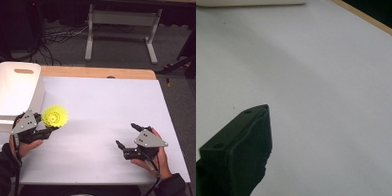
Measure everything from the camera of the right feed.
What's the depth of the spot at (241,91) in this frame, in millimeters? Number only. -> 234
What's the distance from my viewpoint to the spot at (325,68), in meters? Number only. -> 0.289
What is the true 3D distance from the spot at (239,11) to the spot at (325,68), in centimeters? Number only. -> 20.0
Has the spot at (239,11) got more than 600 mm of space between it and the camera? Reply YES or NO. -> NO
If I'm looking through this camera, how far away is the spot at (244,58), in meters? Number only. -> 0.280
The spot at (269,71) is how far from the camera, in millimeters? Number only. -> 267
